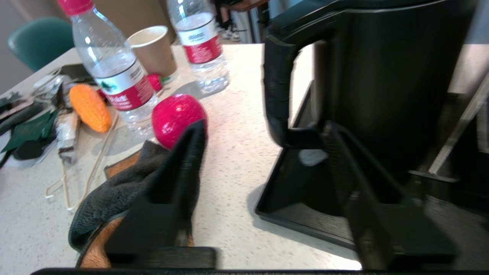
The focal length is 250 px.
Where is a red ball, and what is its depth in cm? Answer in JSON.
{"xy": [177, 115], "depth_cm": 32.4}
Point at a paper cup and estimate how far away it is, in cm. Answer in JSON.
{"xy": [153, 49], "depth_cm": 45.7}
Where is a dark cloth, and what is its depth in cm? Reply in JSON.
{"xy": [114, 190], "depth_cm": 27.9}
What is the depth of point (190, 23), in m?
0.37
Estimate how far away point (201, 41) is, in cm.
39.0
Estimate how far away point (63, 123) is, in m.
0.42
